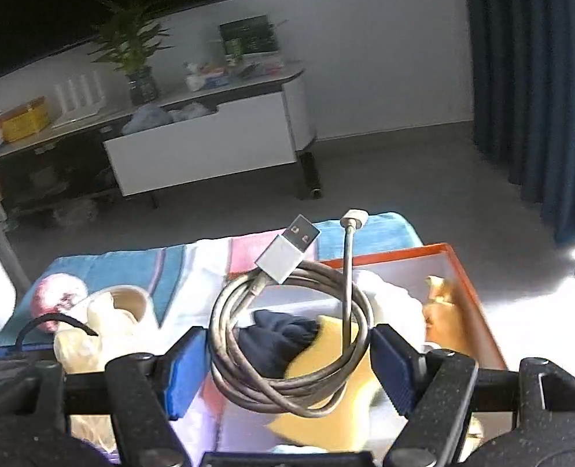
Query: what is distance of the spot at pixel (121, 15) to the camera
In feet, please.
Result: 4.1 ft
Query: Let me check the distance from the spot at pixel (564, 23) to the spot at pixel (349, 71). In feet, please.
Result: 3.0 ft
Query: distance from camera to the spot at pixel (564, 23) (feet)?
Result: 2.5 ft
Query: I'd like the distance from the camera to the spot at pixel (349, 71). In feet, please.
Result: 5.2 ft
